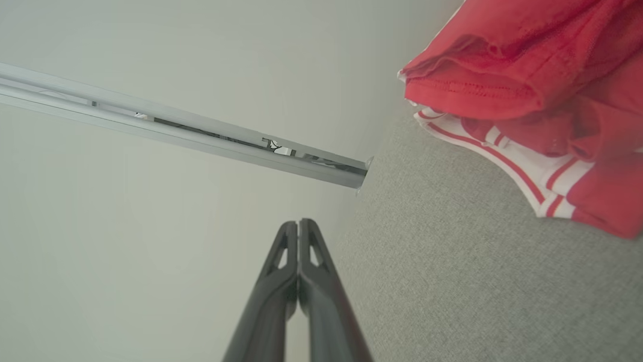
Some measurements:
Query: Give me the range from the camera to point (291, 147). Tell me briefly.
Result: Roughly 70.0 centimetres from the viewpoint.
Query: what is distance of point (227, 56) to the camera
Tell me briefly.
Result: Approximately 61.2 centimetres.
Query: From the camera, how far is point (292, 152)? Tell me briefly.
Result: Looks like 70.6 centimetres.
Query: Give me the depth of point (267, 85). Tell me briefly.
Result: 64.4 centimetres, roughly.
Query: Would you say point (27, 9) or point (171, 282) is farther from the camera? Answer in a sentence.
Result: Point (171, 282), it's more distant.
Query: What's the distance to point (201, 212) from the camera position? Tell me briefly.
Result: Somewhere near 71.3 centimetres.
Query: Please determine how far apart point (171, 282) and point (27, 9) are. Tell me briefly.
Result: roughly 66.6 centimetres
